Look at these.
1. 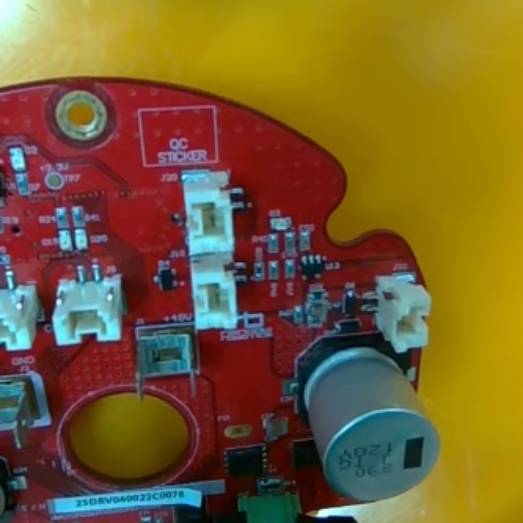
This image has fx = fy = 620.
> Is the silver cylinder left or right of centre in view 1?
Right.
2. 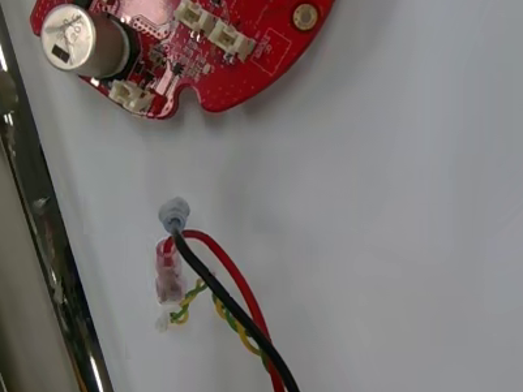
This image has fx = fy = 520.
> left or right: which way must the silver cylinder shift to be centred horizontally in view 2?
Right.
